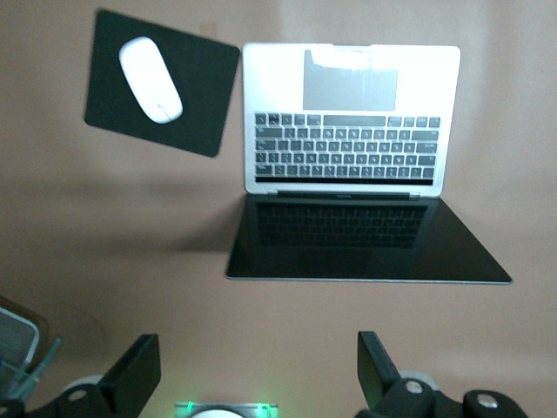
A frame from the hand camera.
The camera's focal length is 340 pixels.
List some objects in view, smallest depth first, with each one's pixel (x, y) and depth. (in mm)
1. white computer mouse: [144, 69]; 462 mm
2. black mouse pad: [203, 70]; 481 mm
3. silver laptop: [319, 118]; 492 mm

